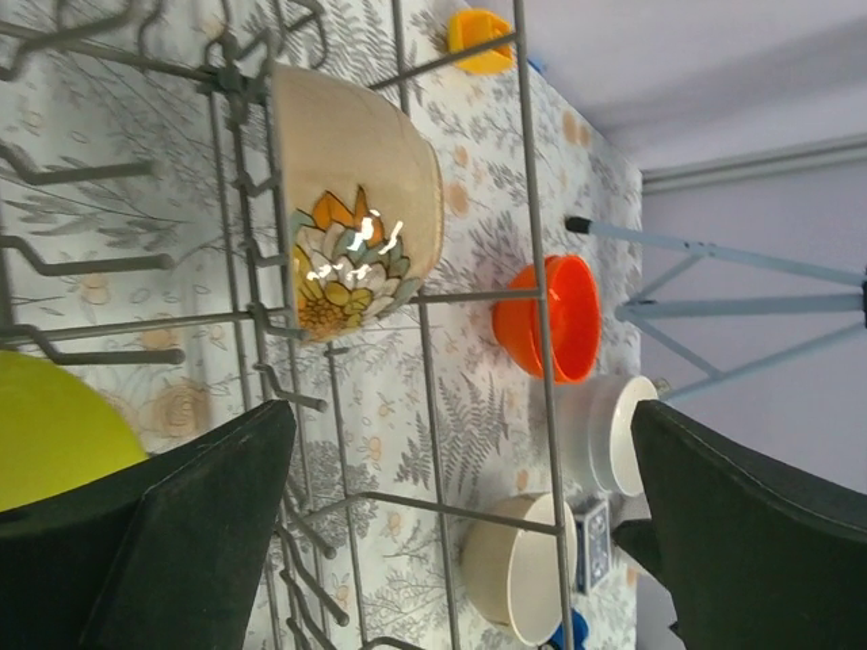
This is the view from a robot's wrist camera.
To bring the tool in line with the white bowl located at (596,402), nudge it right.
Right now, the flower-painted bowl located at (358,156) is one hundred three millimetres from the gripper tips.
